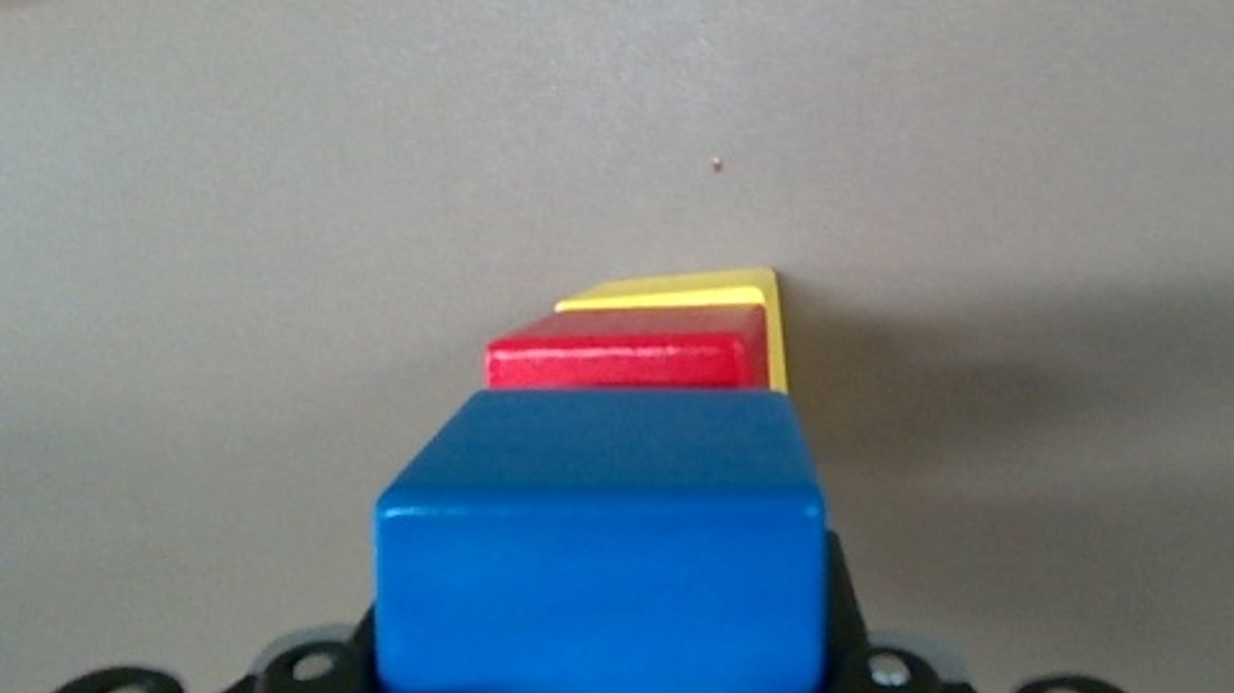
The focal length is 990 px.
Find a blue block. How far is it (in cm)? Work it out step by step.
Location: (600, 559)
Endpoints: (378, 611), (824, 611)
Span in pixels = 824 - 378 = 446 px
True span ≈ 4.9 cm
Depth = focal length · true span / span in pixels = 990 · 4.9 / 446 = 10.9 cm
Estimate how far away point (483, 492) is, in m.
0.11
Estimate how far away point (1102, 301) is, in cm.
26.1
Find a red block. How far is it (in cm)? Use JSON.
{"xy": [646, 347], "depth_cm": 16.5}
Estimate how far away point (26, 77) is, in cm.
30.1
